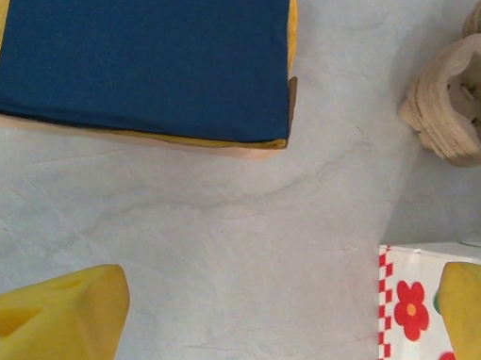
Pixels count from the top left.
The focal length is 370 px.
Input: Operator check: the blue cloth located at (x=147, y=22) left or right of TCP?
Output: Left
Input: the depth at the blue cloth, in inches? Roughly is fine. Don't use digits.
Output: Eleven inches
